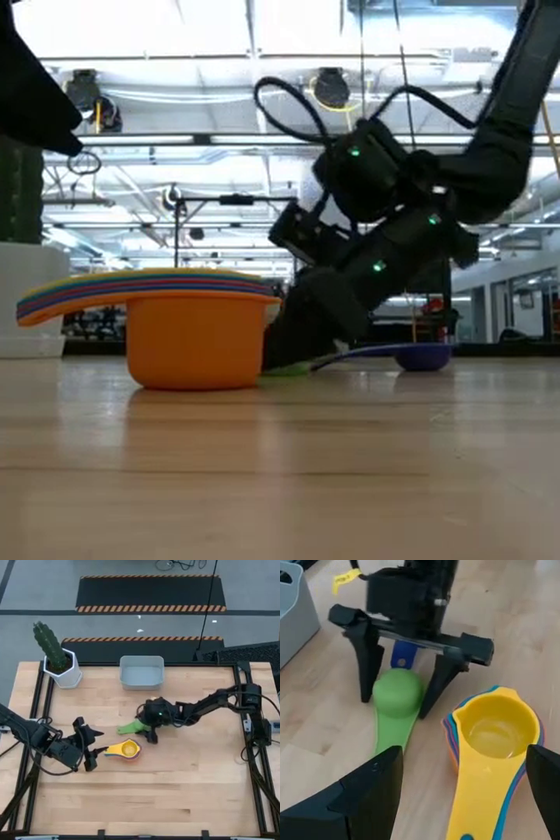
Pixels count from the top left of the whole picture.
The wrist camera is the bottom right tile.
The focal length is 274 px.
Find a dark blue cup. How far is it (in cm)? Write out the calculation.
Position in the image: (404, 652)
Edge pixels: (391, 653), (415, 657)
Apparent size = sqrt((415 - 391)^2 + (657 - 653)^2) = 24 px
Physical size ≈ 3.1 cm
Distance from the camera = focal length * physical size / apparent size = 274 * 3.1 / 24 = 35.4 cm
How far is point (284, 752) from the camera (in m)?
0.293
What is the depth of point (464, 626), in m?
0.398
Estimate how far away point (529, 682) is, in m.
0.334
